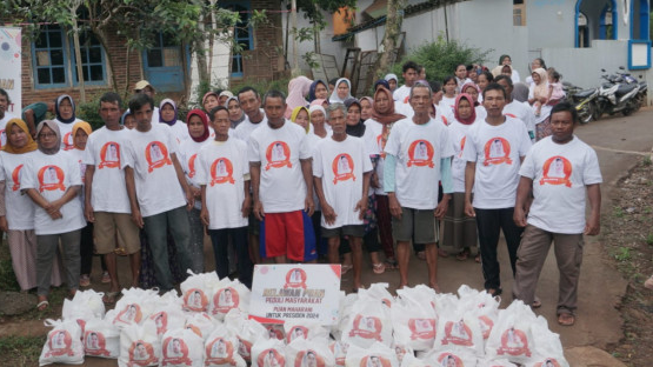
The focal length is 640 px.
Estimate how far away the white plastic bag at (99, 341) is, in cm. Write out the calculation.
Edge pixels: (101, 319), (101, 357)
True span ≈ 26.0 cm
Apparent span = 357 - 319 = 38 px
Depth = focal length * true span / apparent span = 640 * 26.0 / 38 = 437.9 cm
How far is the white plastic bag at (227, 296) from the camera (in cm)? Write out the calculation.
Edge pixels: (222, 279), (222, 319)
True span ≈ 28.7 cm
Apparent span = 319 - 279 = 40 px
Depth = focal length * true span / apparent span = 640 * 28.7 / 40 = 459.2 cm
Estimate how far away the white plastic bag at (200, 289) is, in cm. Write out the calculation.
Edge pixels: (200, 273), (200, 312)
True span ≈ 28.4 cm
Apparent span = 312 - 273 = 39 px
Depth = focal length * true span / apparent span = 640 * 28.4 / 39 = 466.1 cm
